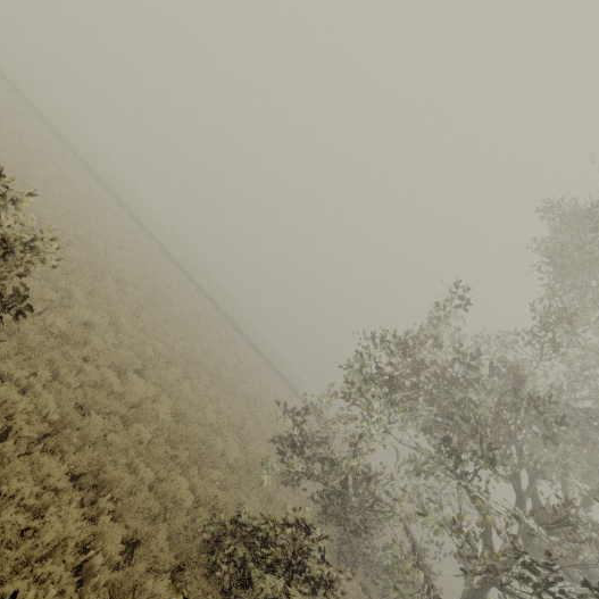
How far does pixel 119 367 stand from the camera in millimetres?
11115

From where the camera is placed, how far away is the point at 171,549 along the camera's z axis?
762cm

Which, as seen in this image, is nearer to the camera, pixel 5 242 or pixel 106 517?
pixel 5 242

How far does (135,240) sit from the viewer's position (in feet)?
80.8

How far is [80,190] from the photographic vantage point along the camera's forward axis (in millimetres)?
23292

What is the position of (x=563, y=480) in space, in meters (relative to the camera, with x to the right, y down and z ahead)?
(7.60, 5.21, 10.35)

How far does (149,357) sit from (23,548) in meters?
7.90

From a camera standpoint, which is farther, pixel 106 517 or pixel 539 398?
pixel 539 398

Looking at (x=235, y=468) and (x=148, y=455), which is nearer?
(x=148, y=455)

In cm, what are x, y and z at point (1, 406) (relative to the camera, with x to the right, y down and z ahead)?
(-533, 191, 663)

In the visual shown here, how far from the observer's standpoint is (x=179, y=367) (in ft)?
47.3

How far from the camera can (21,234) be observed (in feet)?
17.7

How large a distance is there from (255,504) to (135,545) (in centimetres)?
571

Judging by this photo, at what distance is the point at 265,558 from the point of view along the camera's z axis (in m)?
6.93

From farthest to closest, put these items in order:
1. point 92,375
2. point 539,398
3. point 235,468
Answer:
point 235,468
point 92,375
point 539,398

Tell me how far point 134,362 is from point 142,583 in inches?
254

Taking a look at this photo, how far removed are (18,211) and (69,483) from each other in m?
4.88

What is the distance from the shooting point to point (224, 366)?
2015 cm

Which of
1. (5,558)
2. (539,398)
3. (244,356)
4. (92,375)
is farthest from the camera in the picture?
(244,356)

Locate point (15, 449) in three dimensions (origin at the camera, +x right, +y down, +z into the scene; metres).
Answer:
(-4.61, 2.43, 6.01)
